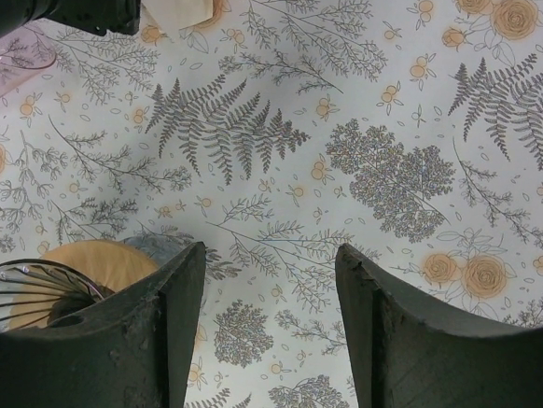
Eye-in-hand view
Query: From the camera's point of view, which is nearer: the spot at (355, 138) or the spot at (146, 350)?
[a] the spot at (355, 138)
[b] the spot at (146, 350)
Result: b
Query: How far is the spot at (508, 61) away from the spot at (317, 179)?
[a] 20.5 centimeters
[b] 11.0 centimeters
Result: a
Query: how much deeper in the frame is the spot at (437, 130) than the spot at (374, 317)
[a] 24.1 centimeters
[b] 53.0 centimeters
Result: a
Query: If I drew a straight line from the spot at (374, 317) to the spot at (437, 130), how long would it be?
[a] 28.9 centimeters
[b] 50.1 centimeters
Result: a
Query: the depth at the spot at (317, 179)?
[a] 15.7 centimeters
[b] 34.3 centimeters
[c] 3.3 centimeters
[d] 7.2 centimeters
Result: b
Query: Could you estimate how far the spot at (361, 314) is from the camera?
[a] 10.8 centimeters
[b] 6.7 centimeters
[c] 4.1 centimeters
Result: a
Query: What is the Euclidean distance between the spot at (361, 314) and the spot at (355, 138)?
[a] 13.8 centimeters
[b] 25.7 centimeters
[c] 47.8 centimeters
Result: b
